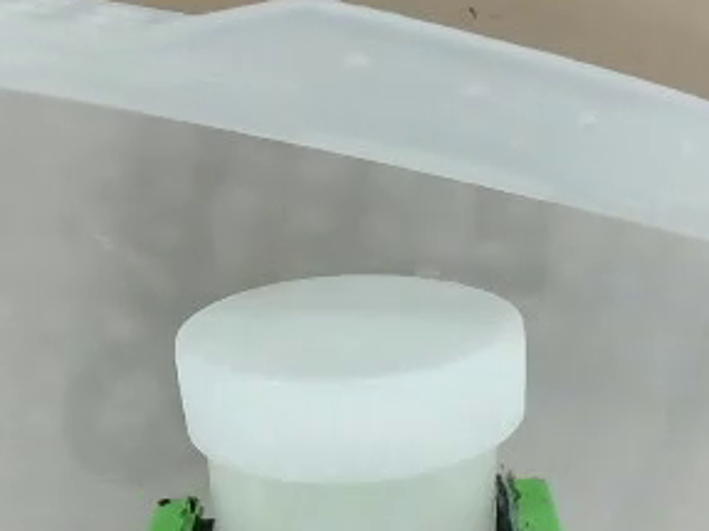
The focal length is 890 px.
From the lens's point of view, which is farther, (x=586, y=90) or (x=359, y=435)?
(x=359, y=435)

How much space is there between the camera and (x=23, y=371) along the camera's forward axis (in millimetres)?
163

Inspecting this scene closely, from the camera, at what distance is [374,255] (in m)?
0.156

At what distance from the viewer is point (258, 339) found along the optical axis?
0.414 ft

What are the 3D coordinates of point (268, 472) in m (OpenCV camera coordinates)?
(-0.012, 0.028, 0.119)

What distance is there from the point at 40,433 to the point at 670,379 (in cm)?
12.6

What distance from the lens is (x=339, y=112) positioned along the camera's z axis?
71 millimetres

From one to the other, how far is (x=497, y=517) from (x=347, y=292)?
0.139 feet

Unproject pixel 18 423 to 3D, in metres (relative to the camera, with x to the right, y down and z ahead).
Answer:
(-0.067, 0.031, 0.168)

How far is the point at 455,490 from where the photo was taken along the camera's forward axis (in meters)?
0.124

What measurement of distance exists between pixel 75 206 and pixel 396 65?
0.312ft

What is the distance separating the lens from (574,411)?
6.81 inches

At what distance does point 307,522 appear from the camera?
0.120m

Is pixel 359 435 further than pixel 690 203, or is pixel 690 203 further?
pixel 359 435

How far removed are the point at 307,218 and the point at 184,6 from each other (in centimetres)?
4.2

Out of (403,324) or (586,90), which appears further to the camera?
(403,324)

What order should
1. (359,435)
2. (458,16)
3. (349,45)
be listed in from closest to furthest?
(349,45)
(359,435)
(458,16)

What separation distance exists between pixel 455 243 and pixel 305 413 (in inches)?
2.07

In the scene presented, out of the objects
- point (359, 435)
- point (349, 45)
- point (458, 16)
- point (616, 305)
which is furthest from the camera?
point (616, 305)

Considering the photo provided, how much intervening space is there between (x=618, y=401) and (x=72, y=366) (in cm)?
10.7

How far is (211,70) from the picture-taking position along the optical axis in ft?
0.227

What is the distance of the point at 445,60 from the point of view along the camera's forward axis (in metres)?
0.069

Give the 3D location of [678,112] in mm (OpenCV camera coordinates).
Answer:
(27, -13, 72)
